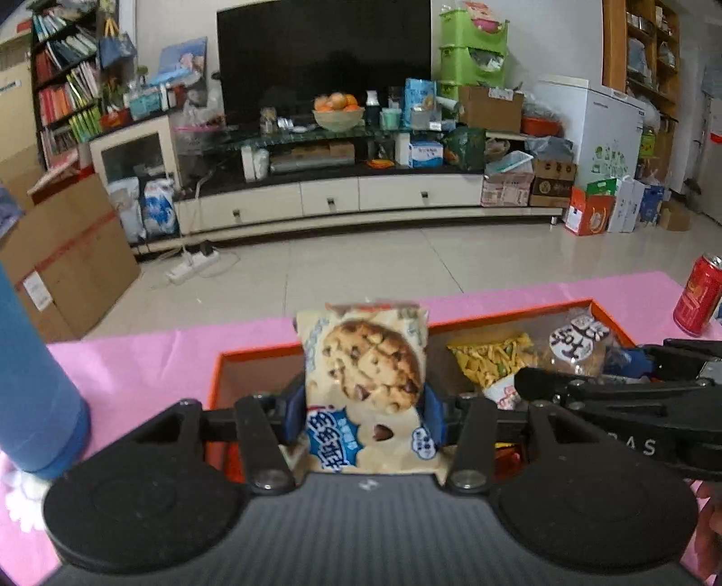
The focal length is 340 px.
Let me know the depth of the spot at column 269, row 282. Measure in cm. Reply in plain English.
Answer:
The camera sees the spot at column 269, row 282 at a depth of 119.8 centimetres.
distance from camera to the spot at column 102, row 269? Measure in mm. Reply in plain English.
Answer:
From the lens, the spot at column 102, row 269 is about 1049 millimetres away.
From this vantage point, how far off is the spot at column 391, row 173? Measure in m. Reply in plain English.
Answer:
Measured from the camera, the spot at column 391, row 173 is 1.341 metres away.
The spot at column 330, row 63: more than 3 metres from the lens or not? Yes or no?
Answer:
no
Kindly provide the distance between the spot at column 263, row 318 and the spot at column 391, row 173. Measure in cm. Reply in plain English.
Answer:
The Euclidean distance from the spot at column 263, row 318 to the spot at column 391, row 173 measures 78.8 centimetres.
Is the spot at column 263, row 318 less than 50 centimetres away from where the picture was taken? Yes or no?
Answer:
no
